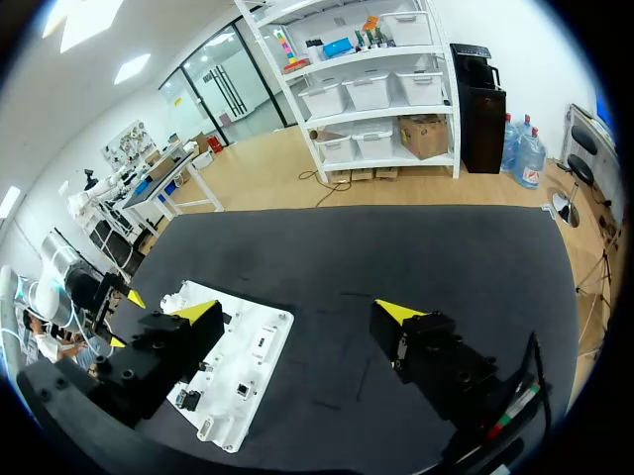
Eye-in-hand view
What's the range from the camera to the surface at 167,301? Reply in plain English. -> The estimated depth of the surface at 167,301 from the camera is 34.1 cm.
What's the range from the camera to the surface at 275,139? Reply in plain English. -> The estimated depth of the surface at 275,139 from the camera is 288.5 cm.
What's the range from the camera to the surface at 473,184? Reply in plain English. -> The estimated depth of the surface at 473,184 from the camera is 109.3 cm.
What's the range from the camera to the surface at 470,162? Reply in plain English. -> The estimated depth of the surface at 470,162 from the camera is 114.8 cm.
